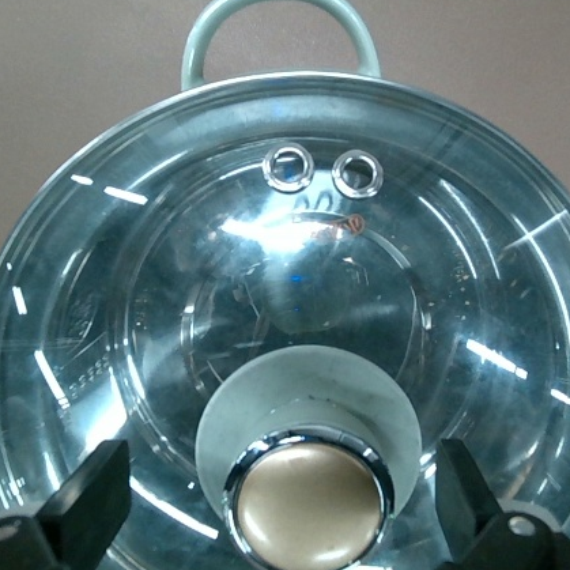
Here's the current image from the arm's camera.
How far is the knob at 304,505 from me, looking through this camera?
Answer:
Around 13.4 cm
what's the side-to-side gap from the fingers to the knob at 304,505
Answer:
Right by 0.7 cm
